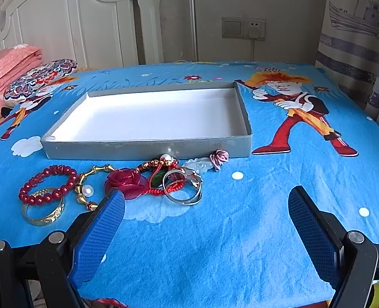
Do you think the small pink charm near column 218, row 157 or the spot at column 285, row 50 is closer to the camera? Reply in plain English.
The small pink charm near column 218, row 157 is closer to the camera.
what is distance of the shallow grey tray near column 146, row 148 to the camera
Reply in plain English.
The depth is 0.270 m.
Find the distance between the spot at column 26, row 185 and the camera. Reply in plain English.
Looks like 0.243 m.
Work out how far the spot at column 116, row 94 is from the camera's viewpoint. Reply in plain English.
That's 0.410 m.
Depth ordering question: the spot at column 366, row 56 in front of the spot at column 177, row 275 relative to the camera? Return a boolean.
false
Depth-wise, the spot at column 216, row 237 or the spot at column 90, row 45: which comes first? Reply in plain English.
It's the spot at column 216, row 237.
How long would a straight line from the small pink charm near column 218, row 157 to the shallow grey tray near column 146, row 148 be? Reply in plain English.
The distance is about 0.086 m.
